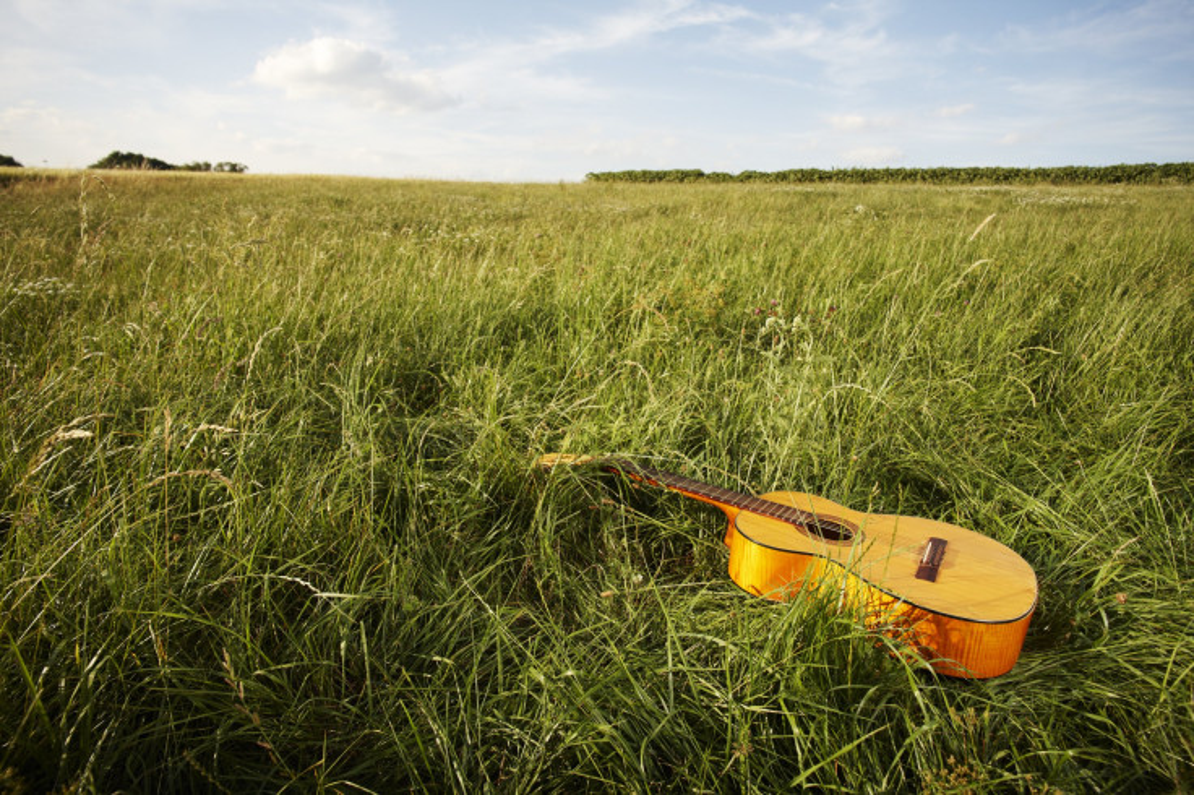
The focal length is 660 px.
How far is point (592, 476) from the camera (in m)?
1.426
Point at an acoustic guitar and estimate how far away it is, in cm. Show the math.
Position in the image: (875, 567)
Edge pixels: (549, 455), (1026, 625)
Span in pixels = √((1026 - 549)² + (625 - 455)²) = 506 px
Real span ≈ 88.0 cm
Distance from the camera = focal length · real span / span in pixels = 660 · 88.0 / 506 = 114.8 cm
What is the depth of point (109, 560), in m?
0.956
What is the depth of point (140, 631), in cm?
91.8
